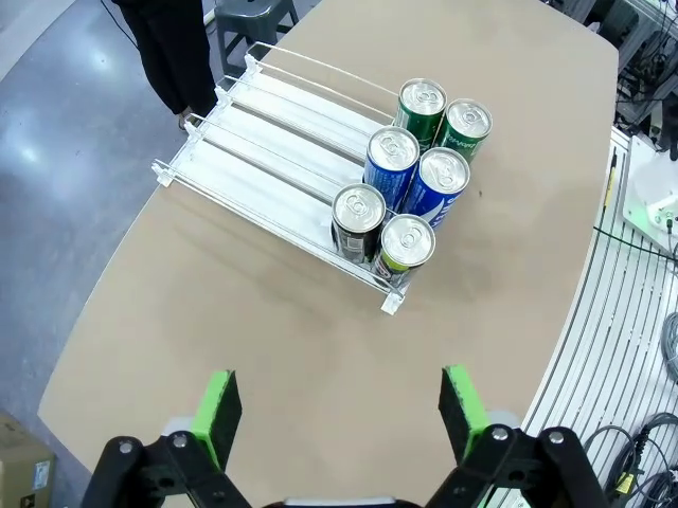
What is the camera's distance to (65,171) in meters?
1.52

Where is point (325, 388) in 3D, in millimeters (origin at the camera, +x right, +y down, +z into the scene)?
(-18, 158, 436)

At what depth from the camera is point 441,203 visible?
369 mm

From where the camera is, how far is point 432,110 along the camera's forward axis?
14.70 inches

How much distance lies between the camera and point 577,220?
1.612 feet

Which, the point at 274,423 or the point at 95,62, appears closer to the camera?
the point at 274,423

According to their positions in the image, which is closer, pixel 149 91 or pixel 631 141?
pixel 631 141

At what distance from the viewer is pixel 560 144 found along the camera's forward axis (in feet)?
1.73

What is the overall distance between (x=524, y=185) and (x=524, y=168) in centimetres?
2.9

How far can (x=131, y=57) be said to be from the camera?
172.1cm

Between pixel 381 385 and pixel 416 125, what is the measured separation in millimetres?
302

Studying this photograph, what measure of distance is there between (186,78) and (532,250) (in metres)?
1.14

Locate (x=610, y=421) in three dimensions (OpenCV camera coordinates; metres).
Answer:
(0.498, 0.306, 0.530)

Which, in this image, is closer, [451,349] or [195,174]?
[451,349]

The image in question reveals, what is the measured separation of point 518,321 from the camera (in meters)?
0.45

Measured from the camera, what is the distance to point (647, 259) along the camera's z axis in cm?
60.8

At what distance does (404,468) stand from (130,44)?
2.41 metres

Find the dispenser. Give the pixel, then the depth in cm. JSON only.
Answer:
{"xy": [266, 139], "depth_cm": 51.7}
